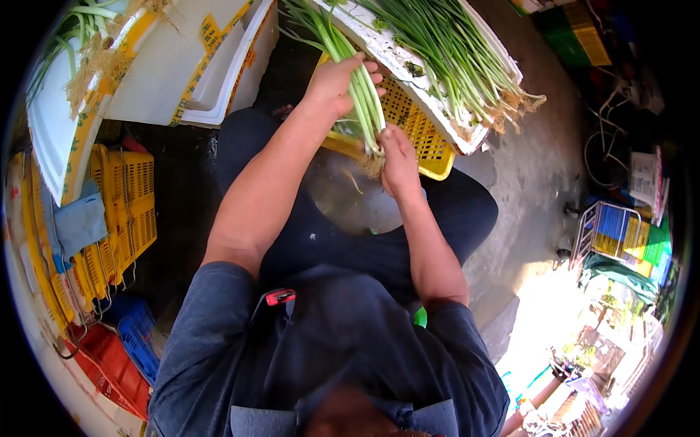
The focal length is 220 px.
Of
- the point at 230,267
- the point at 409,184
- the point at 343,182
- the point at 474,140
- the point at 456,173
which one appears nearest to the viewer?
the point at 230,267

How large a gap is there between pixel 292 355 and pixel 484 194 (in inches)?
22.10

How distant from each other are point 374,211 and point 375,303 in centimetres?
63.9

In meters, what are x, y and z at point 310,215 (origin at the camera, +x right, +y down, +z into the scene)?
(-0.065, 0.010, 0.420)

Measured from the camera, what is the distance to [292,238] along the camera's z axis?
0.386 m

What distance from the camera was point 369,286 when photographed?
13.87 inches

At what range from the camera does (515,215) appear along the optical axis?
3.716ft

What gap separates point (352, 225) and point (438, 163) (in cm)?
45.9

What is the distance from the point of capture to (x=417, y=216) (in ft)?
1.207

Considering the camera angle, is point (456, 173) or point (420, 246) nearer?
point (420, 246)

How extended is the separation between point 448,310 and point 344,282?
0.609 feet

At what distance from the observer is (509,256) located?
1202 millimetres

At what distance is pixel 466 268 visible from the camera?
1.114 metres

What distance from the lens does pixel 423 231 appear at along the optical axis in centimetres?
36.7

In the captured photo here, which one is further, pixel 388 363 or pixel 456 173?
pixel 456 173

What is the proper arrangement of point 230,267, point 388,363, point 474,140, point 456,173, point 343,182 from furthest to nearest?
1. point 343,182
2. point 456,173
3. point 474,140
4. point 230,267
5. point 388,363

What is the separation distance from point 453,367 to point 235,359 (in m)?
0.230

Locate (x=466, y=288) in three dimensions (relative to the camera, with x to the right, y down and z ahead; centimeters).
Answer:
(23.2, 14.9, 36.3)

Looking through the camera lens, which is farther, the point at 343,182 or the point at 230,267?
the point at 343,182

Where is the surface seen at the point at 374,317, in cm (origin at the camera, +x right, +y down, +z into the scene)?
(3.9, 14.0, 26.6)

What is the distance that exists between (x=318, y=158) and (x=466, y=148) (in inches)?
21.05

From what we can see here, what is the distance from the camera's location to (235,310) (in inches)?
7.92

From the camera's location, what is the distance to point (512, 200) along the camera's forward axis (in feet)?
3.628
